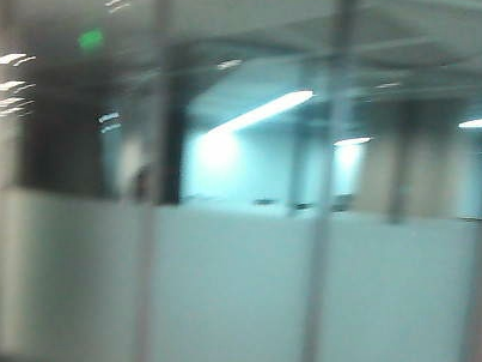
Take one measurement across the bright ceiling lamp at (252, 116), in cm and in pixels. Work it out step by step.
Real size ~ 53.1 cm
Opposite edges: (218, 132), (310, 91)
Apparent size = sqrt((310 - 218)**2 + (132 - 91)**2) = 101 px
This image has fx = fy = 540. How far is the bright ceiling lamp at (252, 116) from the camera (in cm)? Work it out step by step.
Depth = focal length * real size / apparent size = 540 * 53.1 / 101 = 283.9 cm
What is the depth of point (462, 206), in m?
3.04
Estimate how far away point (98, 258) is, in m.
2.73
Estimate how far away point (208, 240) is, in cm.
273.2
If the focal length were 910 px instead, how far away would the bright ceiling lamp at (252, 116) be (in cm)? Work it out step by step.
Depth = focal length * real size / apparent size = 910 * 53.1 / 101 = 478.4 cm
